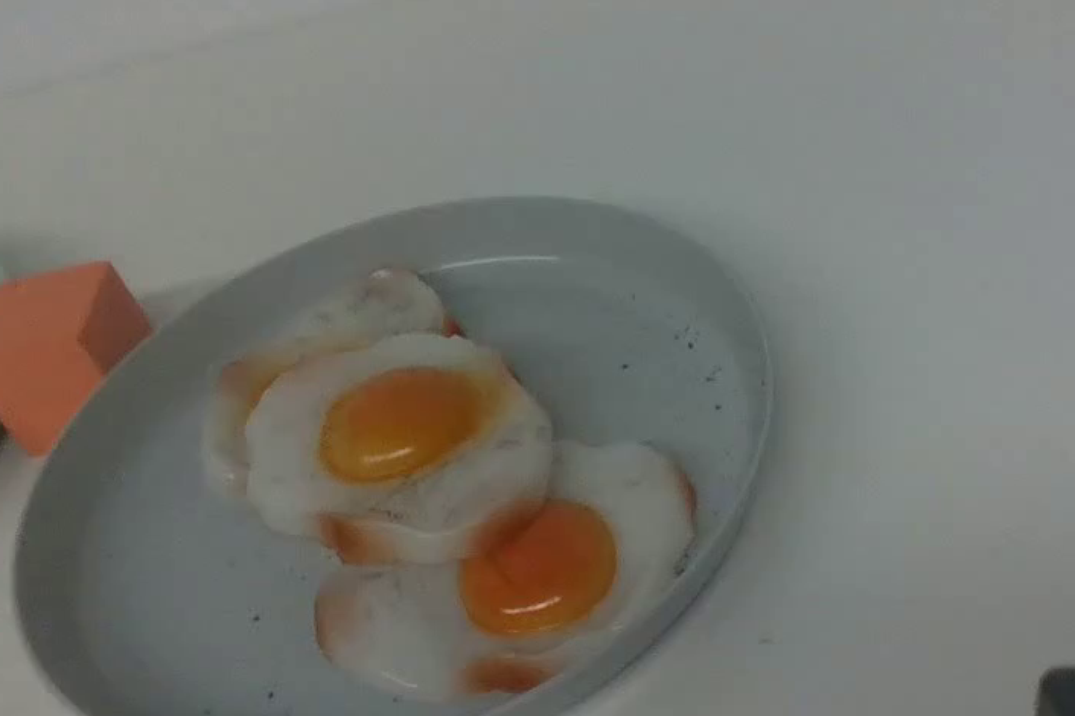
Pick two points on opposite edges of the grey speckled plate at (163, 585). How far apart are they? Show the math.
Real span ≈ 18.5 cm
Opposite edges: (22, 622), (769, 365)
Apparent span = sqrt((769 - 22)^2 + (622 - 365)^2) = 790 px
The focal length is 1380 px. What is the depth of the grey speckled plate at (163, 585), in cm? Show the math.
Distance from the camera = focal length * real span / apparent span = 1380 * 18.5 / 790 = 32.3 cm
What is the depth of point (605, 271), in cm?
38.9
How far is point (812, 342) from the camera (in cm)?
36.0
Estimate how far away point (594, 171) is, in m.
0.438
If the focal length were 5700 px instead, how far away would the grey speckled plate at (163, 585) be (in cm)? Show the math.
Distance from the camera = focal length * real span / apparent span = 5700 * 18.5 / 790 = 133.5 cm
